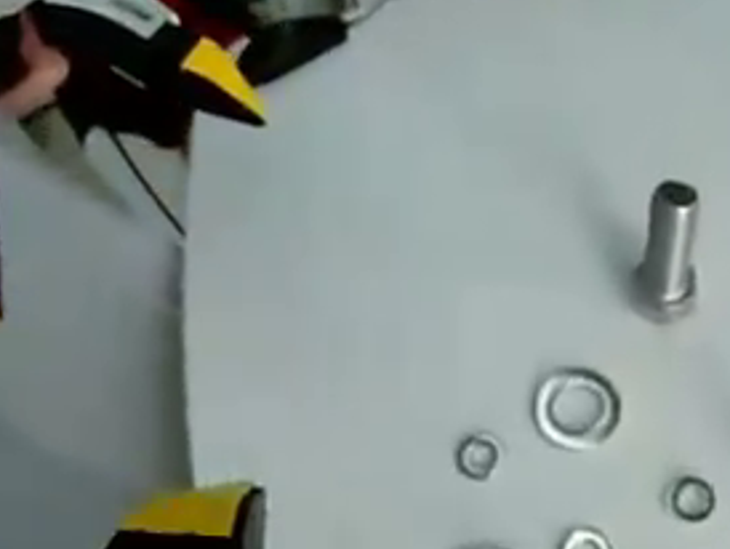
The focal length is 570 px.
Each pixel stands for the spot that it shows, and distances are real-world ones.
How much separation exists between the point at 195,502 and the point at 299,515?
0.136m

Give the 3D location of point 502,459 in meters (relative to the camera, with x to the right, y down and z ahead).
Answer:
(0.052, 0.073, 0.209)

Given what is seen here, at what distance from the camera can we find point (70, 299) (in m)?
0.289

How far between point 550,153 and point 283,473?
223 millimetres

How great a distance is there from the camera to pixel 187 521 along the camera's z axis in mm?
93

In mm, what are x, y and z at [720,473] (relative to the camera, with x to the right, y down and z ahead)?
(129, 77, 172)

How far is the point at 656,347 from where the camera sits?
214mm

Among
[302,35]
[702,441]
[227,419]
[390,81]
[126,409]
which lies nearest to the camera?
[702,441]

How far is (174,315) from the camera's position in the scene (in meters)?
0.340

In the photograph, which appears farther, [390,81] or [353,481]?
[390,81]

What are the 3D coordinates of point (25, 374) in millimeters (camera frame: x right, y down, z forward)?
(-174, 50, 246)

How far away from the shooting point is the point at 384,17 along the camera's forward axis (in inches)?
19.40

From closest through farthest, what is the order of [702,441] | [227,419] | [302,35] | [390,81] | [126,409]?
[702,441]
[227,419]
[126,409]
[390,81]
[302,35]

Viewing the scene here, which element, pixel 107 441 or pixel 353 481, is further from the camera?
pixel 107 441

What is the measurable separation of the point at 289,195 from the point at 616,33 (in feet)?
0.888

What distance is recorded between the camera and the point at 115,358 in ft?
0.987

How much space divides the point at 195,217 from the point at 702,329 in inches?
12.41

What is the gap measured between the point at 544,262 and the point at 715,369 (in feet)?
0.315

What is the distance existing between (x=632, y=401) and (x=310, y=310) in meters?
0.163

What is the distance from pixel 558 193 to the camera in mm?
287

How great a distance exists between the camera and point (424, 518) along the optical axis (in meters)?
0.205

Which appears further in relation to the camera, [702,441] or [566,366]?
[566,366]

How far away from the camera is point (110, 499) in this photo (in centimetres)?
25.9
